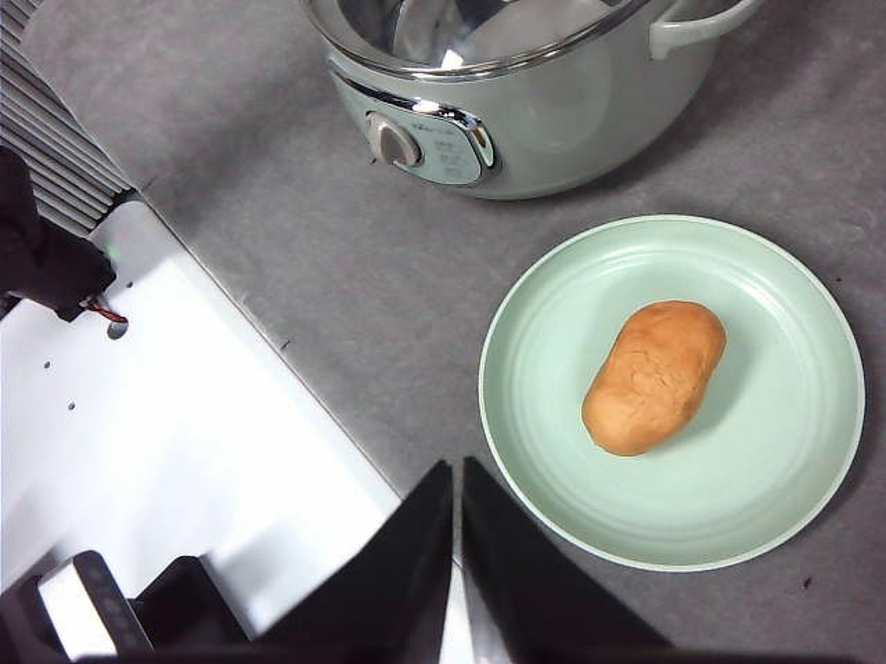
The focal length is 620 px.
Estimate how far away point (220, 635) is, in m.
0.383
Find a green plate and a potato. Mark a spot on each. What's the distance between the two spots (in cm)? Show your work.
Green plate: pixel (755, 466), depth ≈ 33.4 cm
Potato: pixel (647, 390), depth ≈ 31.5 cm
Gap in the image plane ≈ 7.6 cm
Depth gap = 33.4 − 31.5 = 1.9 cm
Straight-line distance = √(gap in the image plane² + depth gap²) = √(7.6² + 1.9²) = 7.8 cm
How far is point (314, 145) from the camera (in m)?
0.510
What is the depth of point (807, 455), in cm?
32.5
